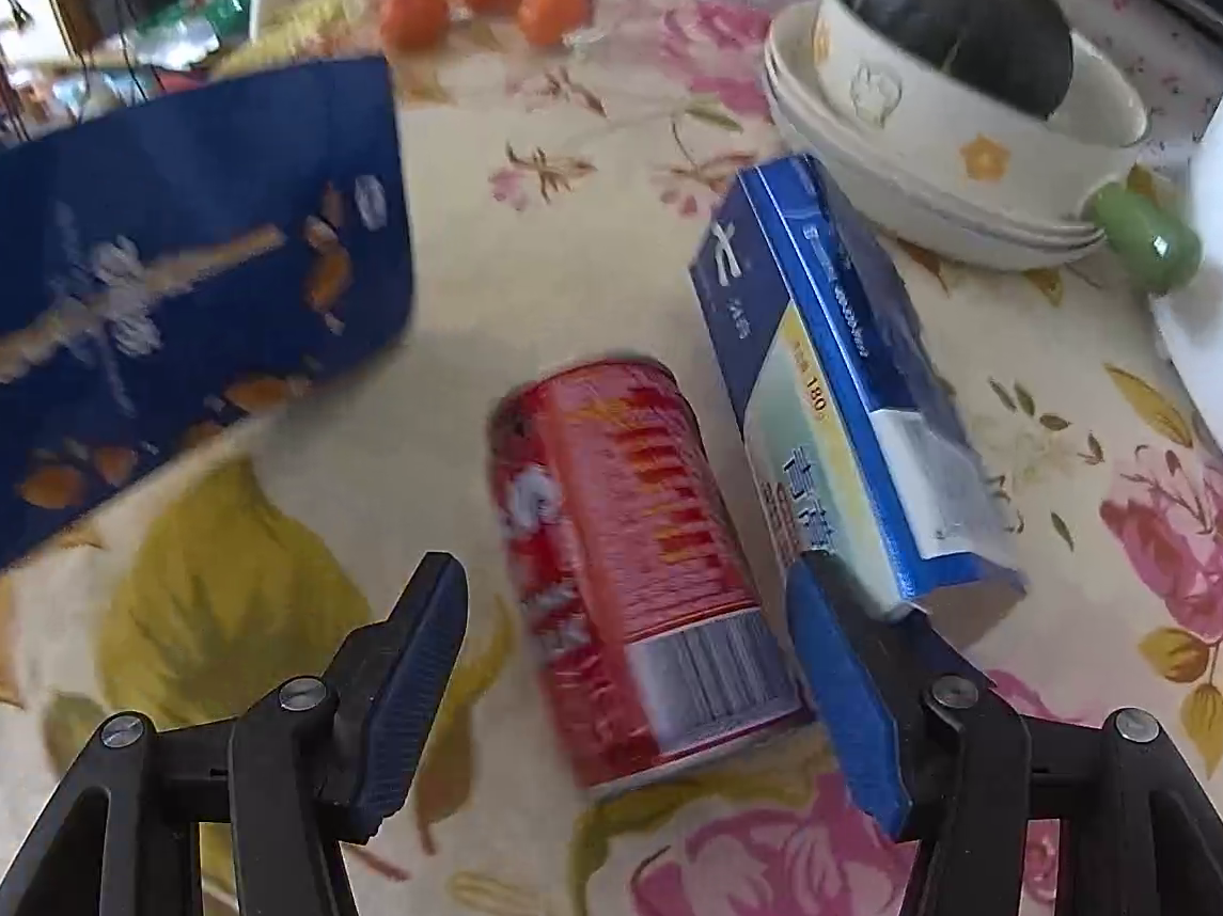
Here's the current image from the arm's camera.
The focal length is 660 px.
**Quick check: width of the red milk drink can?
(A) 61 millimeters
(B) 30 millimeters
(C) 22 millimeters
(D) 43 millimeters**
D

**How far from the camera would you say the red milk drink can is?
(A) 157 millimeters
(B) 104 millimeters**
B

